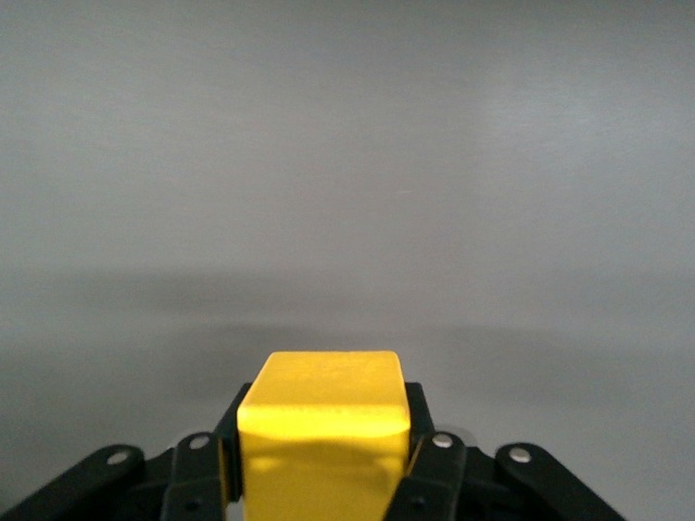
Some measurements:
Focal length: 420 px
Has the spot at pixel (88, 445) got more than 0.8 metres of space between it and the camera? Nope.
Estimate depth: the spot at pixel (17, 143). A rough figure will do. ~0.31 metres.
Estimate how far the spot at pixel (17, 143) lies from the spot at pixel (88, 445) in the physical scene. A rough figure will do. ~0.25 metres.
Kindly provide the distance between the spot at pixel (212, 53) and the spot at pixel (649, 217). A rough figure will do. ~0.33 metres.
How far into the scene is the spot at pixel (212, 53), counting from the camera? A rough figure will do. ~0.29 metres.
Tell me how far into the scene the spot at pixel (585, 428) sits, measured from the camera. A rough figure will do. ~0.33 metres.
